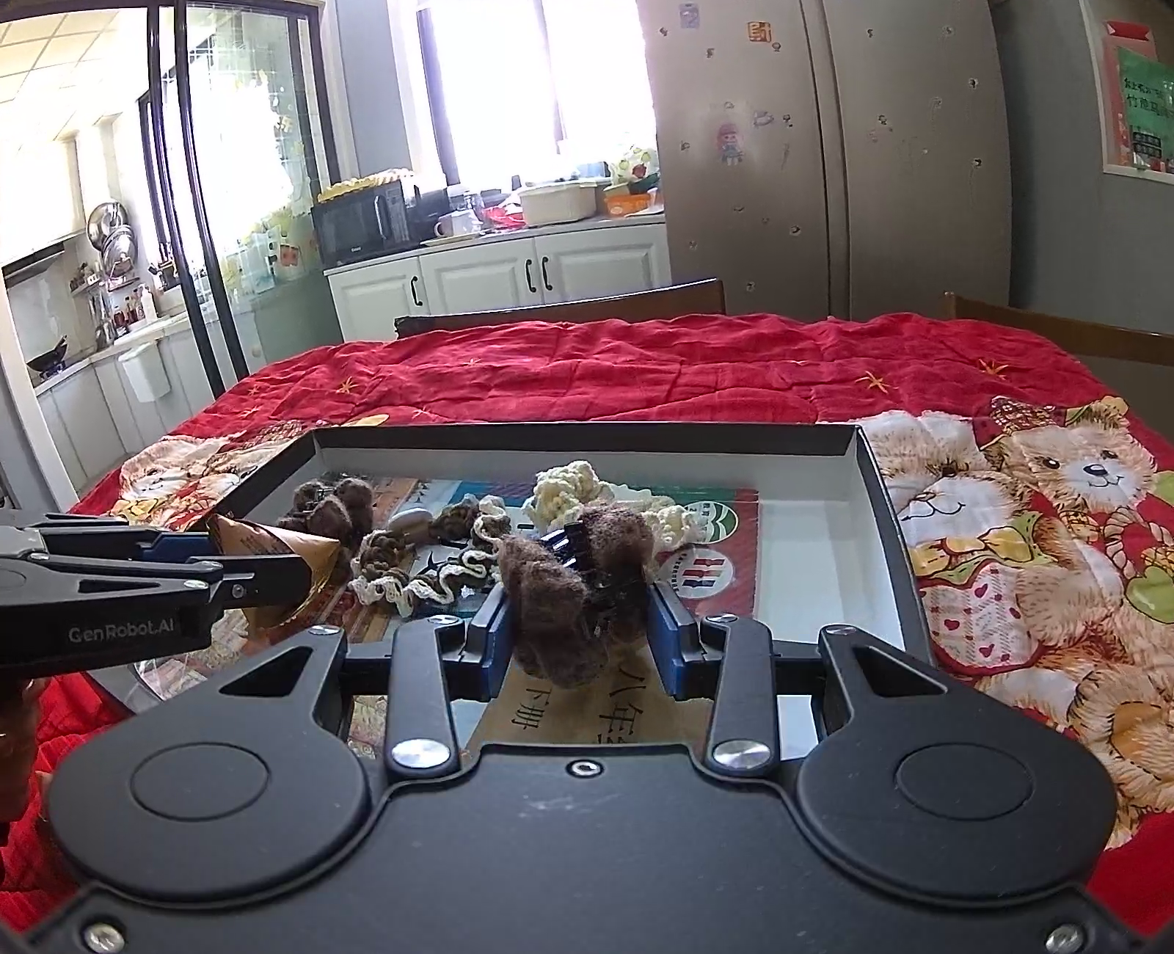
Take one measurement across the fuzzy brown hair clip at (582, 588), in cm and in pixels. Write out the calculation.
True span: about 3.9 cm
Edges: (571, 524), (597, 674)
Span in the image = sqrt((597 - 571)^2 + (674 - 524)^2) = 152 px
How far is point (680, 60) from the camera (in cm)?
99.2
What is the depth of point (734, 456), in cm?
24.8
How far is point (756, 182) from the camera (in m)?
1.102
